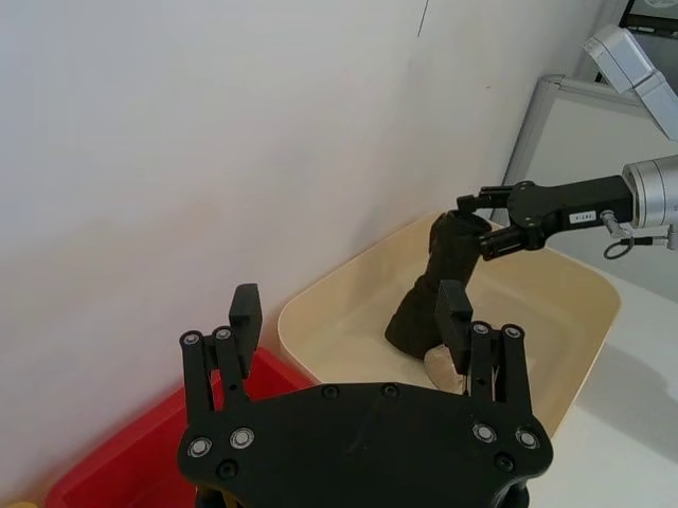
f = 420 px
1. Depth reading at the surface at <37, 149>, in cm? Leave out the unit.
19.4
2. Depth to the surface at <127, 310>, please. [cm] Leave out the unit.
27.3
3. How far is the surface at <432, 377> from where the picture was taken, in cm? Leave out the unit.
46.1
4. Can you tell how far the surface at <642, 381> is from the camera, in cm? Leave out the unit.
55.8
